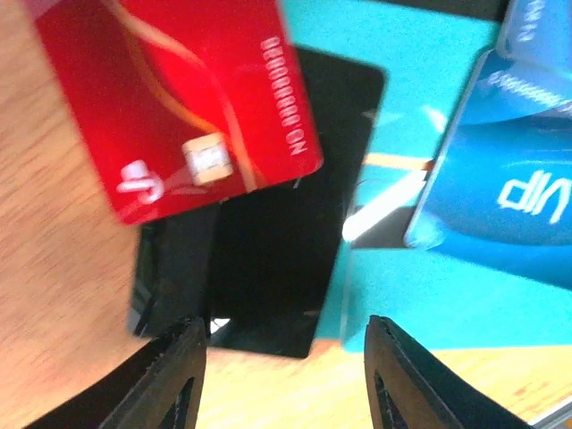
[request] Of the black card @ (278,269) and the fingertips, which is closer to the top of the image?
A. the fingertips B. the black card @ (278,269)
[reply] B. the black card @ (278,269)
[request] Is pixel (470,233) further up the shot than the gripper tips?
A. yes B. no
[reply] A. yes
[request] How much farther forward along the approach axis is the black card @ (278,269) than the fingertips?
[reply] 1.0 centimeters
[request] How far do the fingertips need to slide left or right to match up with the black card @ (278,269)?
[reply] Left: 0.2 centimeters
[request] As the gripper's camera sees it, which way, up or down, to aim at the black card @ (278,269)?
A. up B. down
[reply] A. up
